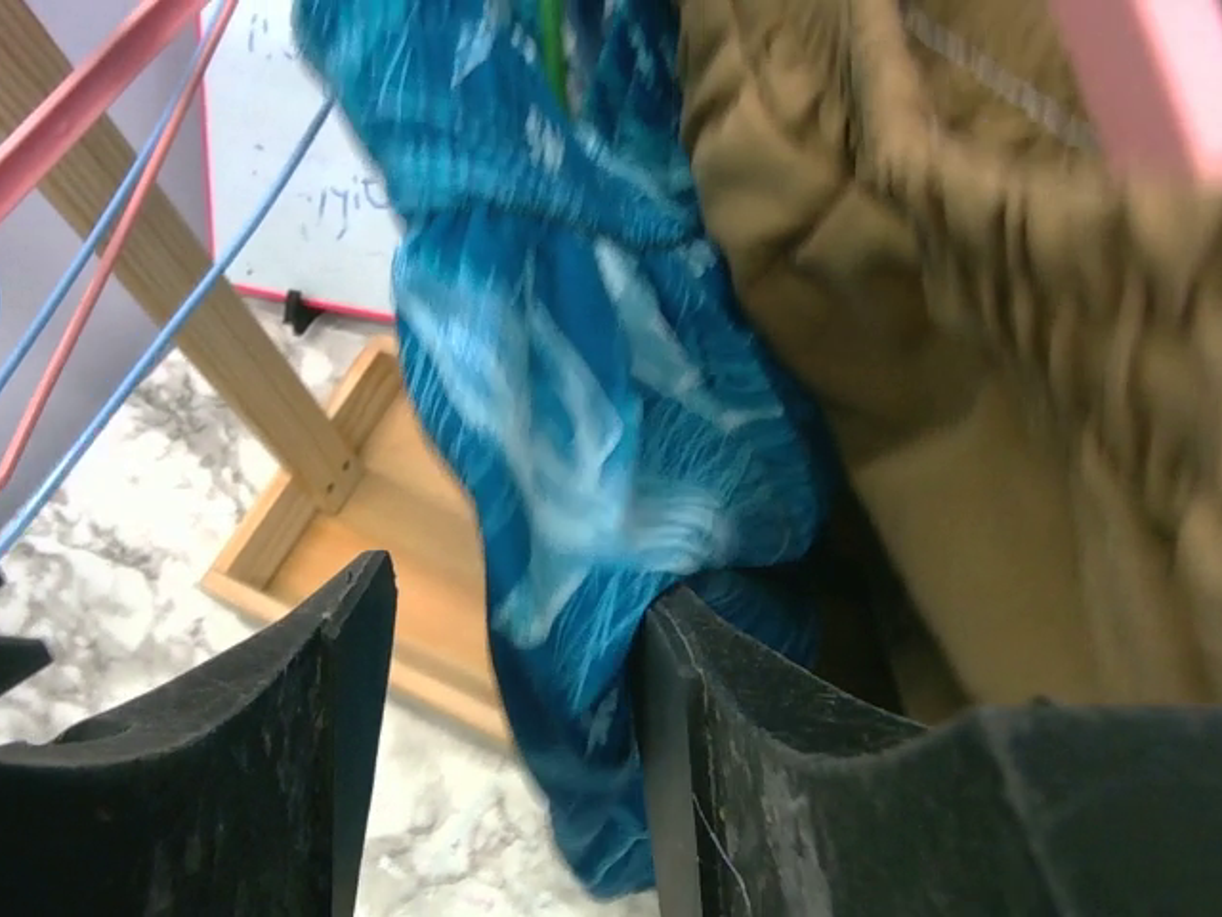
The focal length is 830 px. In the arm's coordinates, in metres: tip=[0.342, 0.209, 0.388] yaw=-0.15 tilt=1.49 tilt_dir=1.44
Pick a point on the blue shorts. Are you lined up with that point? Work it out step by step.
Blue shorts: at (585, 344)
Spot straight below the gripper: (512, 569)
Error right in the image ≈ 0.022 m
Error up in the image ≈ 0.017 m
Image right, in the arm's axes = (cos(yaw), sin(yaw)) = (cos(-0.15), sin(-0.15)) = (0.989, -0.149)
Image up, in the arm's axes = (-sin(yaw), cos(yaw)) = (0.149, 0.989)
Move = error right × image right + error up × image up = 0.022 × (0.989, -0.149) + 0.017 × (0.149, 0.989) = (0.024, 0.014) m
New position = tip + move = (0.342, 0.209) + (0.024, 0.014) = (0.366, 0.223) m
Distance to move = √(0.024² + 0.014²) = 0.028 m
Lined up (within 0.02 m)? 0.028 ≥ 0.02, so no
